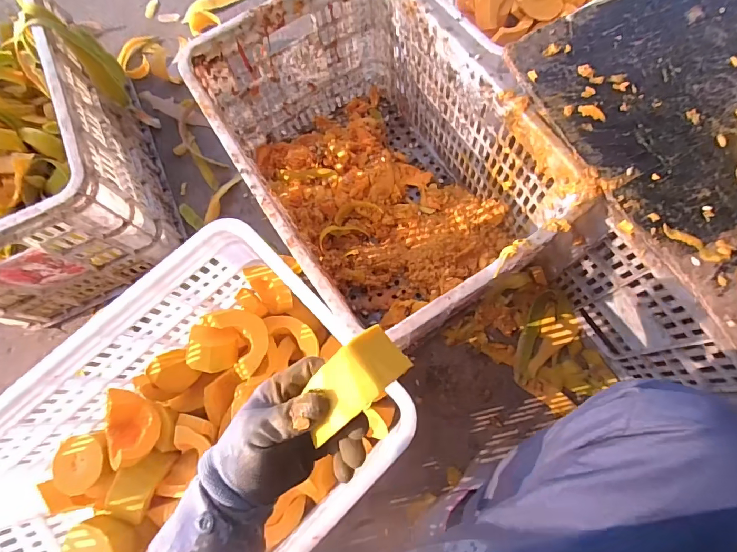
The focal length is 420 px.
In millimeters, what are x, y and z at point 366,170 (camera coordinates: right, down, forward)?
(-1, -199, 777)

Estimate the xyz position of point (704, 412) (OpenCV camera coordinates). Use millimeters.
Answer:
(256, 103, 308)

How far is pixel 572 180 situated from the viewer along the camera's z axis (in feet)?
1.67

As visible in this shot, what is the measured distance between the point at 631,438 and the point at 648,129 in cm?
39.1

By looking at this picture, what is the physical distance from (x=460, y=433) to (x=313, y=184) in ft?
1.71

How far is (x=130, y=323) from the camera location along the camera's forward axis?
0.54 meters

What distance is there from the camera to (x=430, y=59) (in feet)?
2.15

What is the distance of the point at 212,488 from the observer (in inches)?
12.61

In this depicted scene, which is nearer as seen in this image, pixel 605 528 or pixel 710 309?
pixel 605 528

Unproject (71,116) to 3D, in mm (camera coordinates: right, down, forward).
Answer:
(-425, -230, 616)

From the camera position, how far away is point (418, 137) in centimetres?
85.5

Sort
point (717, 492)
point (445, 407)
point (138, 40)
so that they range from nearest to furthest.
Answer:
1. point (717, 492)
2. point (445, 407)
3. point (138, 40)

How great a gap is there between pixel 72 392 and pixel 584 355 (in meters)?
0.78

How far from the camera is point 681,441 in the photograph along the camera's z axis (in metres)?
0.31

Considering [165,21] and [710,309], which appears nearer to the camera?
[710,309]

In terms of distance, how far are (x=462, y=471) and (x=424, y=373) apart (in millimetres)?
166

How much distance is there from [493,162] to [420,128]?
22.9cm

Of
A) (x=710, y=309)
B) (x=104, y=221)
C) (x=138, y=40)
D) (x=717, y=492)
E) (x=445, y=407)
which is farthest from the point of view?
(x=138, y=40)

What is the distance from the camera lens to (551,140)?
51.7cm

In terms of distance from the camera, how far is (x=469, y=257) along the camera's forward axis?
75.2 centimetres

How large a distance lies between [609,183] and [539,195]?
0.383ft

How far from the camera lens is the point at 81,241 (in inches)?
25.95

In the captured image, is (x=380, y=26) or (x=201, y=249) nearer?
(x=201, y=249)
